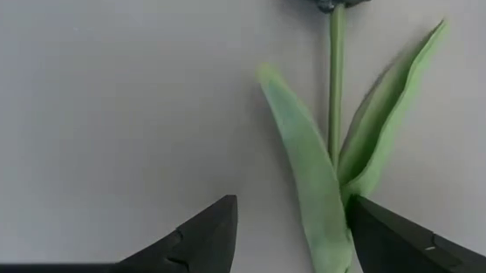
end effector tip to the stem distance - 0.069 m
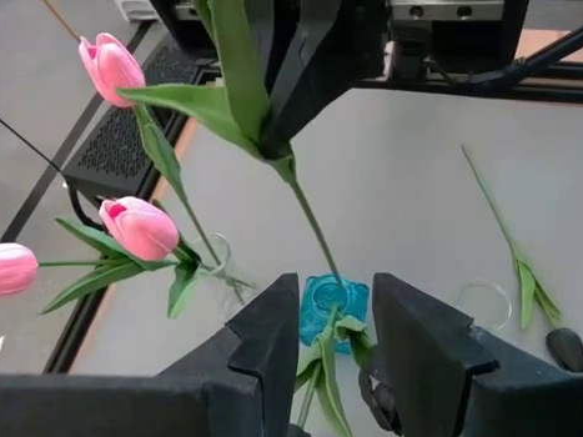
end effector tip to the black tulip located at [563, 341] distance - 0.433 m
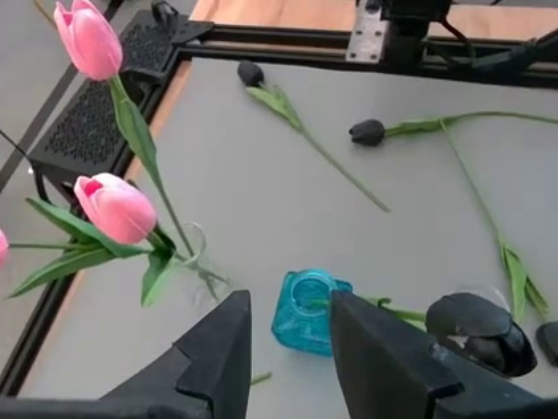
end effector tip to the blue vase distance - 0.279 m
